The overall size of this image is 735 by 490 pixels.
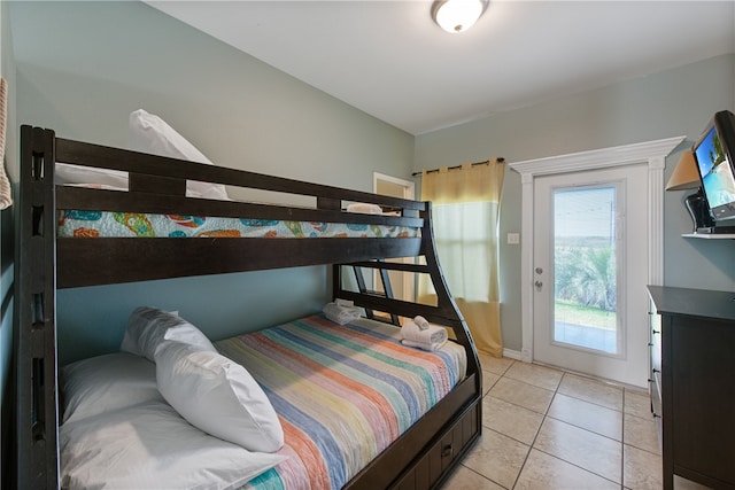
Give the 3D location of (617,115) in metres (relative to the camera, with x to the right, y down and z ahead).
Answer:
(2.09, -1.08, 2.41)

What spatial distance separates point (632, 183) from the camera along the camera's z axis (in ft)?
7.81

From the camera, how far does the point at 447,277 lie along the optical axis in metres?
3.33

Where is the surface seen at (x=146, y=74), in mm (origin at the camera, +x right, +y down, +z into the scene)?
(-1287, -997, 1679)

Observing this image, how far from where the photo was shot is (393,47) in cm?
201

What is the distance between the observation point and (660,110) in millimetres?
2242

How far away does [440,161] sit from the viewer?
344 cm

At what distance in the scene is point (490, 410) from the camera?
2152 millimetres

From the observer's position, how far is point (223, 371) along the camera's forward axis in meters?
0.88

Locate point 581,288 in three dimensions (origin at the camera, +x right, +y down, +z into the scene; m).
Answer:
(1.95, 0.40, 2.62)

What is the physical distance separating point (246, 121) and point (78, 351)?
1698mm

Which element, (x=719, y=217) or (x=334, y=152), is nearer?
(x=719, y=217)

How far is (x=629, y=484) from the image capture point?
149 cm

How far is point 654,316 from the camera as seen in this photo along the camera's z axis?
76.3 inches

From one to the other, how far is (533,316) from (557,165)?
1.45m

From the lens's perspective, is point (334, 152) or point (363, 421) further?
point (334, 152)

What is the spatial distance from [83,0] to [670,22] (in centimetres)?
332

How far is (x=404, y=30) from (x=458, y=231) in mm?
2008

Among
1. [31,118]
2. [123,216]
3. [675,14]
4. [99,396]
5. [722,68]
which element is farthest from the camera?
[722,68]

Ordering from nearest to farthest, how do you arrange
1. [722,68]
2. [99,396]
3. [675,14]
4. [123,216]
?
1. [123,216]
2. [99,396]
3. [675,14]
4. [722,68]

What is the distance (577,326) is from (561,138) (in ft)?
5.72

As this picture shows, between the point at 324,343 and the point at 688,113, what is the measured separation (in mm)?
3135
